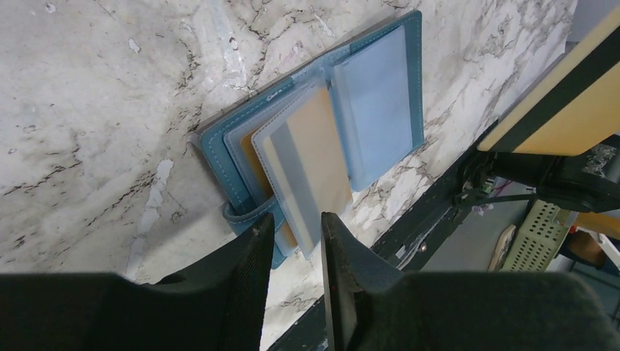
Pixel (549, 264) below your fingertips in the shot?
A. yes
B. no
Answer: A.
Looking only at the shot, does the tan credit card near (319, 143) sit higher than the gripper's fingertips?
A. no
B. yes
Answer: B.
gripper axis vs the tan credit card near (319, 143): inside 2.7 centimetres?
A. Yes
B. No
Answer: A.
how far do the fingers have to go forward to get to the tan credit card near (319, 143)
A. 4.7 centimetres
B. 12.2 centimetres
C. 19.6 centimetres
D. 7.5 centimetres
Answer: A.
